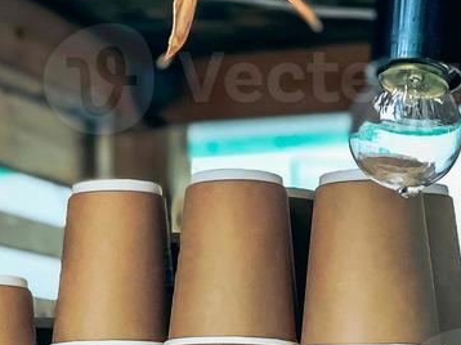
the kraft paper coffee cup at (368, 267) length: 0.11 m.
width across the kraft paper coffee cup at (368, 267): 0.08 m.
